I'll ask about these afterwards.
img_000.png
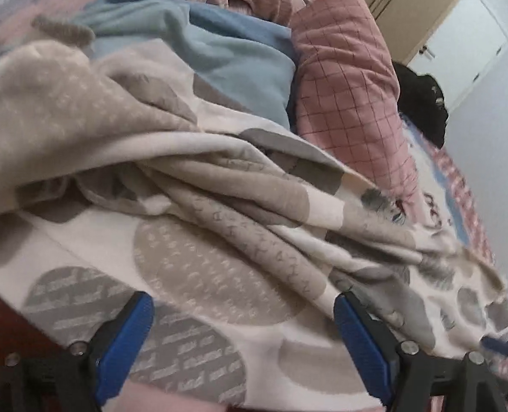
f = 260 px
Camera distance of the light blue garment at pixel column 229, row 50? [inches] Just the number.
7.1
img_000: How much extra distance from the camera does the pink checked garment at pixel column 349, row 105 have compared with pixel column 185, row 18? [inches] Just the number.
1.8
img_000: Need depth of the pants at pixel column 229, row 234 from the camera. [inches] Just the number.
5.5
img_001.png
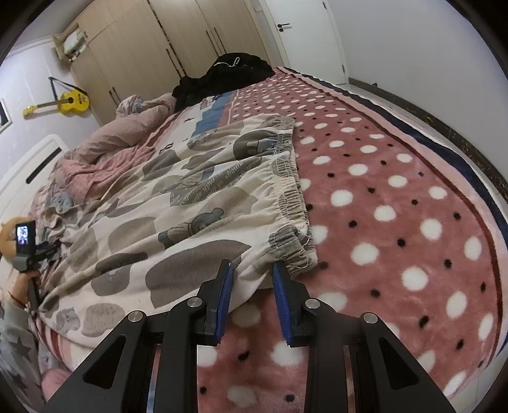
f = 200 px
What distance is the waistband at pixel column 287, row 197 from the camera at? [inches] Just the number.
6.5
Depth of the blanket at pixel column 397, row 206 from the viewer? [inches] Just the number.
5.0
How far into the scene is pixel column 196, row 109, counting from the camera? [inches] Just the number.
30.9
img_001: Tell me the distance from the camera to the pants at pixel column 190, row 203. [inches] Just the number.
8.1
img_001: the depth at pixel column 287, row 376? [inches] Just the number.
3.4
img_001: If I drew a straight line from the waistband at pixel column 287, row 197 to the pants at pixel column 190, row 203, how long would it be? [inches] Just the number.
4.1
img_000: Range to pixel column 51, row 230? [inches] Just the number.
4.0
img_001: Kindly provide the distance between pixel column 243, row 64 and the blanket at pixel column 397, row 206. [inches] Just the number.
38.0
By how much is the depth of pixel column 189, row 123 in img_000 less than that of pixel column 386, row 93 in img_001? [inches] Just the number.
47.4
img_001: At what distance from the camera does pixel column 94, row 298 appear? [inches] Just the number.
6.8
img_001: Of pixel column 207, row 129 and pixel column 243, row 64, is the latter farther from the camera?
Yes
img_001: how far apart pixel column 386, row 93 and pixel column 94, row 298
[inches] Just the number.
95.0
